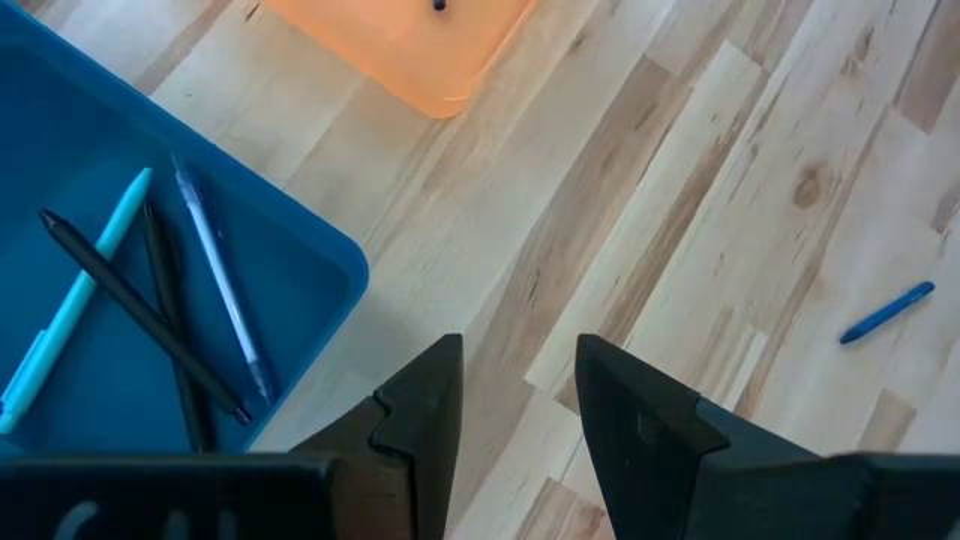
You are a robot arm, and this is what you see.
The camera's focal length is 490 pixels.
Counting only the direction the gripper points, the blue pen at (885, 314) is ahead of the jaw tips by 22 centimeters.
I need to move sideways to line up with the blue pen at (885, 314), and the move is 28 centimeters to the right.
